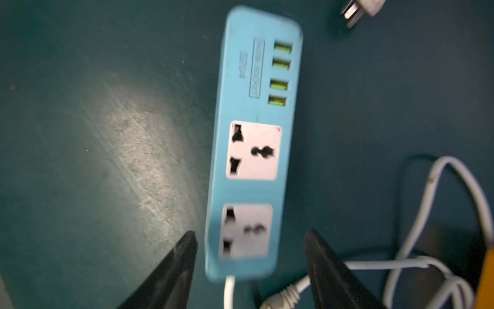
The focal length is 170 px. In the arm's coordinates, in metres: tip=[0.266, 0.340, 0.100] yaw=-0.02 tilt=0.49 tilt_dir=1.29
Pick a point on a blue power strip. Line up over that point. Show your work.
Blue power strip: at (261, 47)
Spot straight below the gripper: (245, 231)
Error right in the picture: about 0.009 m
Error up in the picture: about 0.106 m
Picture right, in the arm's axes = (cos(yaw), sin(yaw)) = (cos(-0.02), sin(-0.02)) = (1.000, -0.020)
Picture up, in the arm's axes = (-sin(yaw), cos(yaw)) = (0.020, 1.000)
Move = error right * picture right + error up * picture up = 0.009 * (1.000, -0.020) + 0.106 * (0.020, 1.000) = (0.011, 0.106) m
Goal = tip + move = (0.266, 0.340) + (0.011, 0.106) = (0.277, 0.446) m
Length of the move = sqrt(0.011^2 + 0.106^2) = 0.107 m
Already lined up (within 0.02 m)? 0.107 >= 0.02, so no
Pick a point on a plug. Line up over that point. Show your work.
Plug: at (350, 14)
Spot straight below the gripper: (245, 231)
Error right in the picture: about 0.118 m
Error up in the picture: about 0.180 m
Picture right, in the arm's axes = (cos(yaw), sin(yaw)) = (cos(-0.02), sin(-0.02)) = (1.000, -0.020)
Picture up, in the arm's axes = (-sin(yaw), cos(yaw)) = (0.020, 1.000)
Move = error right * picture right + error up * picture up = 0.118 * (1.000, -0.020) + 0.180 * (0.020, 1.000) = (0.122, 0.178) m
Goal = tip + move = (0.266, 0.340) + (0.122, 0.178) = (0.388, 0.518) m
Length of the move = sqrt(0.122^2 + 0.178^2) = 0.216 m
Already lined up (within 0.02 m)? 0.216 >= 0.02, so no
